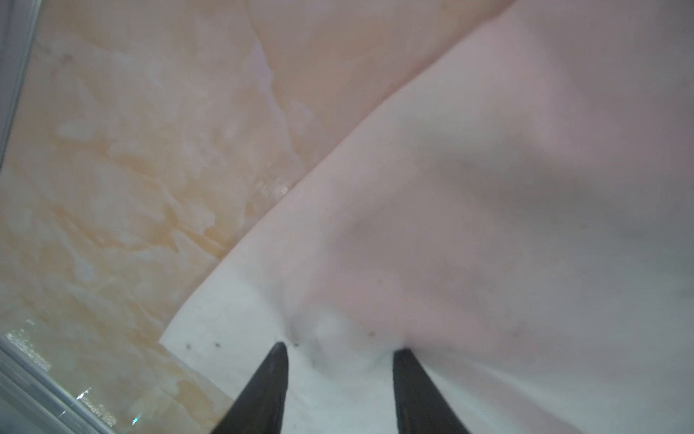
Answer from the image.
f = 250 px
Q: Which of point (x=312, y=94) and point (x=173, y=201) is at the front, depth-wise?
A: Point (x=312, y=94).
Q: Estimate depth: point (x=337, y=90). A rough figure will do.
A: Approx. 7 centimetres.
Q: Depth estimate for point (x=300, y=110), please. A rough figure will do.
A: Approx. 7 centimetres.
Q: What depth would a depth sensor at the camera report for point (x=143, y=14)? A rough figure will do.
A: Approx. 7 centimetres.
